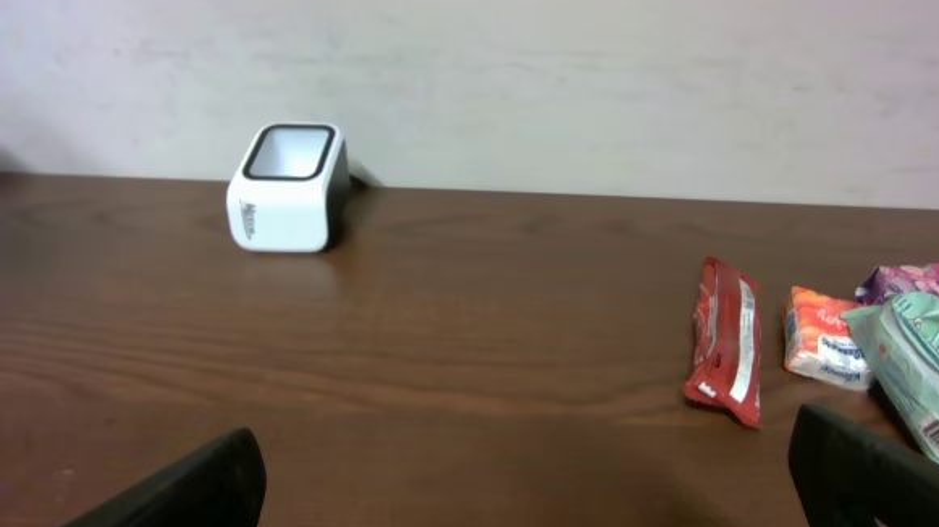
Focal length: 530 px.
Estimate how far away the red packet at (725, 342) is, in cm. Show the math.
Real size ≈ 4.3 cm
Edges: (695, 342), (760, 342)
Size in pixels = 760 - 695 = 65 px
Depth = focal length × real size / size in pixels = 530 × 4.3 / 65 = 35.1 cm
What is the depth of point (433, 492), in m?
0.276
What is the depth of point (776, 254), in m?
0.509
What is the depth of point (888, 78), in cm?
53.9
